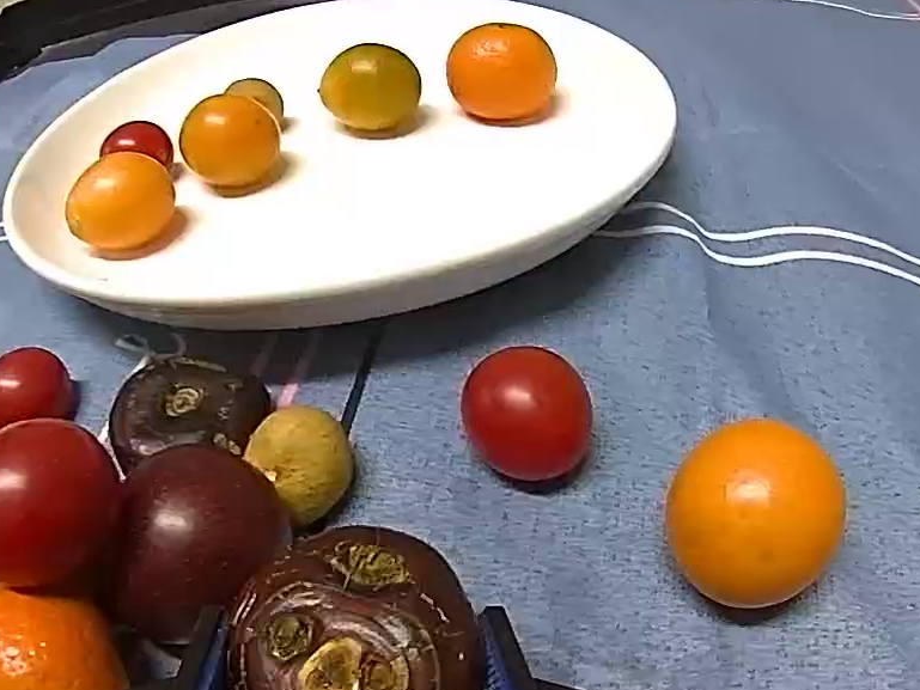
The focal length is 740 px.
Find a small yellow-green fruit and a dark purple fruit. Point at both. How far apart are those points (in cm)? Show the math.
Small yellow-green fruit: pixel (299, 464), depth ≈ 16.3 cm
Dark purple fruit: pixel (199, 542), depth ≈ 13.6 cm
Gap across the image ≈ 2.2 cm
Depth gap = 16.3 − 13.6 = 2.7 cm
Distance = √(gap across the image² + depth gap²) = √(2.2² + 2.7²) = 3.5 cm
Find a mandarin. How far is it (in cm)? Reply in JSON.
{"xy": [34, 675], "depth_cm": 11.8}
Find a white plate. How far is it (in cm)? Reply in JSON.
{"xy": [471, 250], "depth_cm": 17.5}
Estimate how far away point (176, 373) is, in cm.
18.9
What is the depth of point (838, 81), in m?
0.28
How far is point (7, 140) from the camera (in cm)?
38.7
